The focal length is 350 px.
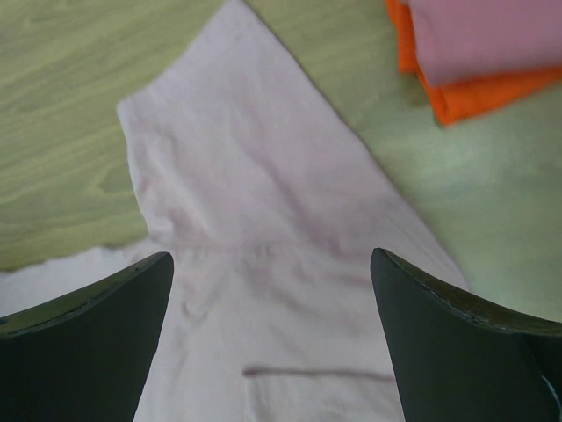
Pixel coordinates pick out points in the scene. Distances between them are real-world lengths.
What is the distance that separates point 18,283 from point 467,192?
1.445 ft

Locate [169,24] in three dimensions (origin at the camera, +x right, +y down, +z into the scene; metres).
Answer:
(-0.094, -0.158, 0.287)

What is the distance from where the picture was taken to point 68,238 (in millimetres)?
341

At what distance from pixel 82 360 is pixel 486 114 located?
0.249 meters

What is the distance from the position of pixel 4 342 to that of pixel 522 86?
25.3cm

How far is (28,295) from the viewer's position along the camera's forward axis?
0.366 meters

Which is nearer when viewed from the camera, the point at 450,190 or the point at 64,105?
the point at 450,190

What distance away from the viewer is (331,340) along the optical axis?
10.56 inches

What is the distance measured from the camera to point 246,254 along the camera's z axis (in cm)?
28.3

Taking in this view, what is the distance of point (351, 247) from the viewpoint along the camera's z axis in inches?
10.12

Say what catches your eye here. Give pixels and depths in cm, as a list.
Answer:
- coral pink t-shirt (492, 35): 15.5 cm
- bright orange t-shirt (465, 97): 20.7 cm

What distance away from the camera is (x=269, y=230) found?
27.6cm

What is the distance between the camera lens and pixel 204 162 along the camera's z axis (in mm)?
287

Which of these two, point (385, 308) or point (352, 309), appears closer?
point (385, 308)

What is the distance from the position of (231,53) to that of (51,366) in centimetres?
25.6

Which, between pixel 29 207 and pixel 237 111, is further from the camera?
pixel 29 207

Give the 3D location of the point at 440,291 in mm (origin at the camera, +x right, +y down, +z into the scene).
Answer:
(44, 21, 95)

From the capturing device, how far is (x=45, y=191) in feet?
1.133
